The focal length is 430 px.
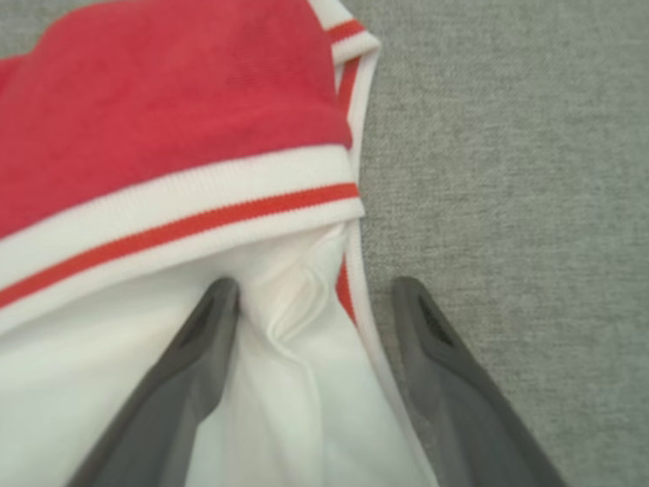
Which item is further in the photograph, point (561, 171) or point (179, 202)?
point (561, 171)

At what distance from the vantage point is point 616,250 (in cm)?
10.0

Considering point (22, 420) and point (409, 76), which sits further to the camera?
point (409, 76)

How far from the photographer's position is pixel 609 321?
0.316 ft

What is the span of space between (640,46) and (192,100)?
0.384 ft

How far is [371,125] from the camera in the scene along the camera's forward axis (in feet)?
0.34

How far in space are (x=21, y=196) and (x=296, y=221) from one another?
0.06 meters

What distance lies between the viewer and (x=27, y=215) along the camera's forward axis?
80 millimetres

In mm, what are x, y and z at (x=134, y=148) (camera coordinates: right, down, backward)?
(-37, -18, -80)

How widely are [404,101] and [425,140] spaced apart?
0.037ft

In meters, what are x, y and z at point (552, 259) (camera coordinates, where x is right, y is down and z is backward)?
(0.051, 0.004, -0.098)

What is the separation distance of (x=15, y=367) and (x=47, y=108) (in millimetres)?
55

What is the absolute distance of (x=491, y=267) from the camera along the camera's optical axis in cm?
9.6

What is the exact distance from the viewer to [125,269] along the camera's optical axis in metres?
0.08

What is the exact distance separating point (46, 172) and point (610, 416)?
0.418ft

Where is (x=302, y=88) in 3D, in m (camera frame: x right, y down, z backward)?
(-0.005, -0.033, -0.090)

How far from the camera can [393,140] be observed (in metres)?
0.10

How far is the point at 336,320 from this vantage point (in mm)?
91

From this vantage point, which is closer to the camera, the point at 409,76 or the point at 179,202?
the point at 179,202

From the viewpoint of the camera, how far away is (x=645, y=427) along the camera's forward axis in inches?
3.60

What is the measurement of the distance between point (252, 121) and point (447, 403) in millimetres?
63
